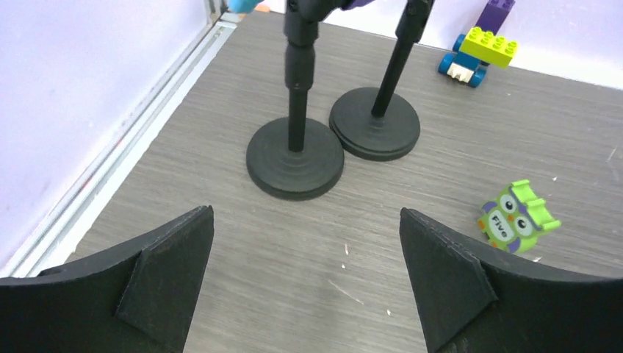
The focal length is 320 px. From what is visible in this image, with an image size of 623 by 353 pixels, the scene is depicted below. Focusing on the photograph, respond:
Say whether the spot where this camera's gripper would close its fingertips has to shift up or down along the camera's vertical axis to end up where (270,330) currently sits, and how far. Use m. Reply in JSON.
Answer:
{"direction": "down", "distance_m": 0.108}

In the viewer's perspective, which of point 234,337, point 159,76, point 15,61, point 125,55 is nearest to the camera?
point 234,337

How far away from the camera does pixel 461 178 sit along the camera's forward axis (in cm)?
36.3

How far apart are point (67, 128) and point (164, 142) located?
0.104m

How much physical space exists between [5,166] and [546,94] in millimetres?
661

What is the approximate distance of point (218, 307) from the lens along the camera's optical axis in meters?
0.270

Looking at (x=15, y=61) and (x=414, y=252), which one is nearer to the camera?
(x=414, y=252)

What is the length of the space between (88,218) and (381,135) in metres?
0.320

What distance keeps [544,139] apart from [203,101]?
0.442 metres

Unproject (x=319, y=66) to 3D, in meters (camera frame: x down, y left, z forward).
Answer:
(-0.162, -0.011, 0.458)

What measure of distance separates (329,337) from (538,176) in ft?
1.014

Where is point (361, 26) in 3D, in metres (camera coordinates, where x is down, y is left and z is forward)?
(-0.253, -0.084, 0.527)

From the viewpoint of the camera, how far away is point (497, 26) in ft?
1.414

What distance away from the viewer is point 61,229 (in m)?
0.306

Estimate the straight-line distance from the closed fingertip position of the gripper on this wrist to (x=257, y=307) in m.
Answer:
0.160

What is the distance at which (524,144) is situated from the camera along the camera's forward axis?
399mm

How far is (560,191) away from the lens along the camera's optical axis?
362mm

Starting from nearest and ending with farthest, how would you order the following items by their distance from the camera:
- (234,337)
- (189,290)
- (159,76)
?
1. (189,290)
2. (234,337)
3. (159,76)

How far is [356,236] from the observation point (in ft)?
1.031

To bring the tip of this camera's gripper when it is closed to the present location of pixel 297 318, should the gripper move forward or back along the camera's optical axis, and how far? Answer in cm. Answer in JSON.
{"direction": "forward", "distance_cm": 11.9}

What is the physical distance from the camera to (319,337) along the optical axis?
0.857 ft

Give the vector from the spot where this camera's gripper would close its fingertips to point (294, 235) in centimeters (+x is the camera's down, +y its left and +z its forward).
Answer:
(3.8, 1.4, 16.1)

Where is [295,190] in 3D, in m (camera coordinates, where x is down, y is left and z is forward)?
(0.012, 0.016, 0.323)

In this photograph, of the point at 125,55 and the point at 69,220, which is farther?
the point at 125,55

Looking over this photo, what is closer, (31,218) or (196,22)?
(31,218)

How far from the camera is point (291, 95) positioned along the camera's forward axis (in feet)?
0.913

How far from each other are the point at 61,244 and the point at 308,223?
23.5cm
